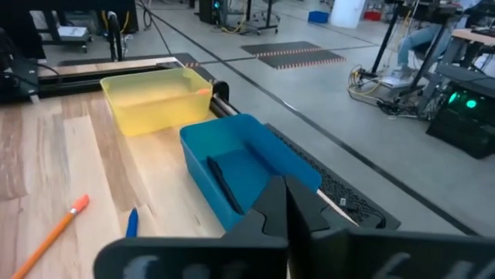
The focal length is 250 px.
Q: Fingers open to 35 cm. Is the yellow bin at pixel (160, 101) too wide for them? Return JSON.
A: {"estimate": false}
Q: Going by the photo, to move the blue pen at pixel (133, 221) to where the blue bin at pixel (317, 16) is, would you go right or left? Return JSON.
A: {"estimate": "right"}
Q: Imagine sliding the yellow bin at pixel (160, 101) to where the orange pencil at pixel (81, 202) is: how far left/right, up/down and forward/back does it go, by the camera's axes? Measure in centimeters. Count right and down and forward as positive. Return JSON.
A: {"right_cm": -5.5, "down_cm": 14.8, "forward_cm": -12.7}
Q: The blue bin at pixel (317, 16) is where the blue pen at pixel (133, 221) needs to go. Does it have to move closer to the camera or farther from the camera? Return JSON.
A: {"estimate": "farther"}
